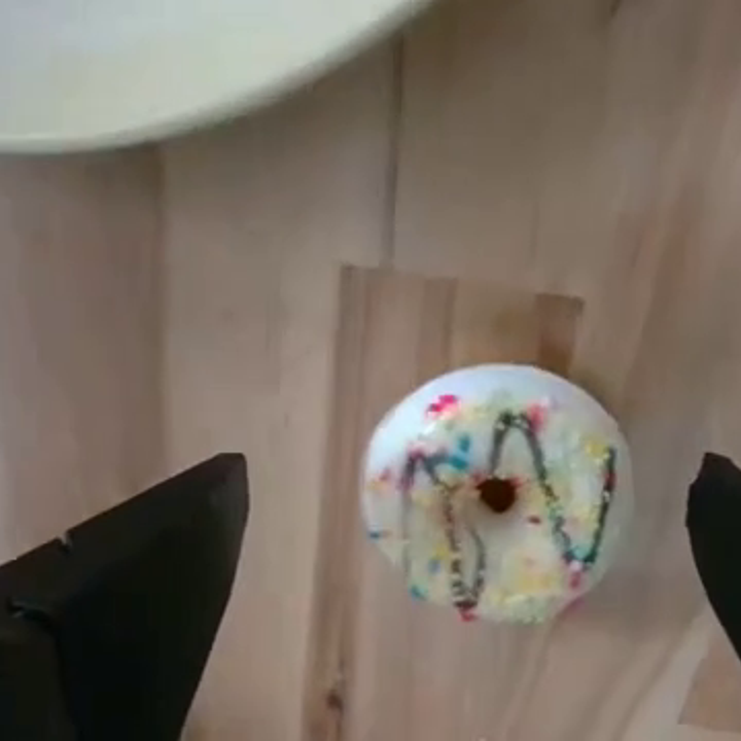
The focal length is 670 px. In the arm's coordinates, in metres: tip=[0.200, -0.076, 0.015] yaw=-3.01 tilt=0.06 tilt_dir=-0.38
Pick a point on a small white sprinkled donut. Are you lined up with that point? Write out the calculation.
Small white sprinkled donut: at (495, 495)
Where the gripper would land: (478, 483)
Offset right in the picture ~ 0.002 m
Offset up in the picture ~ -0.004 m
Picture right, in the arm's axes = (cos(yaw), sin(yaw)) = (cos(-3.01), sin(-3.01)) = (-0.991, -0.131)
Picture up, in the arm's axes = (-sin(yaw), cos(yaw)) = (0.131, -0.991)
Move = offset right * picture right + offset up * picture up = 0.002 * (-0.991, -0.131) + (-0.004) * (0.131, -0.991) = (-0.003, 0.004) m
Goal = tip + move = (0.200, -0.076) + (-0.003, 0.004) = (0.197, -0.072) m
Distance to move = sqrt((-0.003)**2 + 0.004**2) = 0.005 m
Lined up (within 0.02 m)? 0.005 < 0.02, so yes
